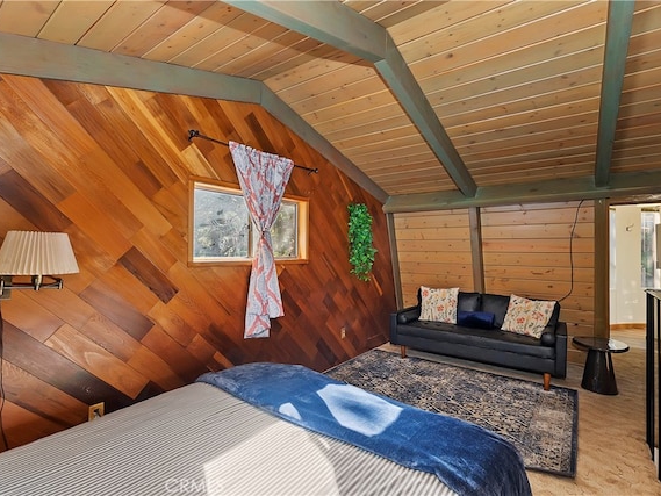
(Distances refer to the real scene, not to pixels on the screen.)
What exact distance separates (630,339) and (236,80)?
6433 mm

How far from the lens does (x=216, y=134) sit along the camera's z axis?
2.89 metres

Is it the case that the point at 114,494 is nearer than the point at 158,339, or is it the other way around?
the point at 114,494

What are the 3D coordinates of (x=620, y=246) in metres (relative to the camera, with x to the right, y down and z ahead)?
(4.98, -0.02, 5.81)

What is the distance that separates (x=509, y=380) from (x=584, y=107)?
2670mm

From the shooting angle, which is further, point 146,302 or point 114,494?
point 146,302

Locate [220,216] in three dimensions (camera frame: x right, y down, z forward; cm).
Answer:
(-97, -27, 304)

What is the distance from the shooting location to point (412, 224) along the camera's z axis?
16.6ft

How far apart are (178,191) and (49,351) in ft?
4.23

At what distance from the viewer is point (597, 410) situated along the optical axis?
293 cm

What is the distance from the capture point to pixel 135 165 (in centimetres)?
240

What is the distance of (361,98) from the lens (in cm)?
312

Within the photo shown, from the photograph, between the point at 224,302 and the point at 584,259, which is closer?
the point at 224,302

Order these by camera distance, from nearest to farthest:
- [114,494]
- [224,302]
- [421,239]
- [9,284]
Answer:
1. [114,494]
2. [9,284]
3. [224,302]
4. [421,239]

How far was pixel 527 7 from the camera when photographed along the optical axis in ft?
6.71

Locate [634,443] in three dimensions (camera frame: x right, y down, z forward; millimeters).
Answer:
(2196, 1408, 2441)

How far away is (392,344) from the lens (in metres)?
4.59

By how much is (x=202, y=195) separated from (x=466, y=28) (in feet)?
7.56

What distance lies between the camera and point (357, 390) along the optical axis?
185cm

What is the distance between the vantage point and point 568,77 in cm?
244

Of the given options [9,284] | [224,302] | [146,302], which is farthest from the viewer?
[224,302]

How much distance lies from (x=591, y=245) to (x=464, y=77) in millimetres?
2620

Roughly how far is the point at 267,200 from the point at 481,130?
2.10 m
